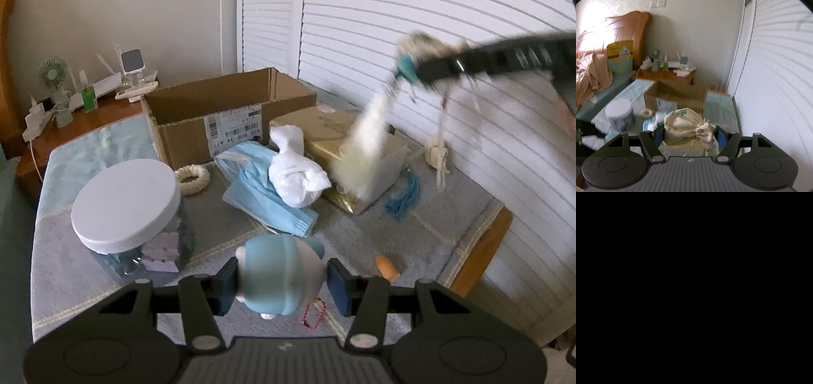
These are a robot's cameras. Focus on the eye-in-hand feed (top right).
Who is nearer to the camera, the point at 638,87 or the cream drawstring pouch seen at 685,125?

the cream drawstring pouch seen at 685,125

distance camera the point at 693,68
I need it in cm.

roughly 99.2 centimetres

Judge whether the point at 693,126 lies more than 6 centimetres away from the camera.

yep

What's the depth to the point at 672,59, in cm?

roughly 107.4 centimetres

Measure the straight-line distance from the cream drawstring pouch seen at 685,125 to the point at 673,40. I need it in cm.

roughly 106.3 centimetres

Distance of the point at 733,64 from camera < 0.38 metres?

nope

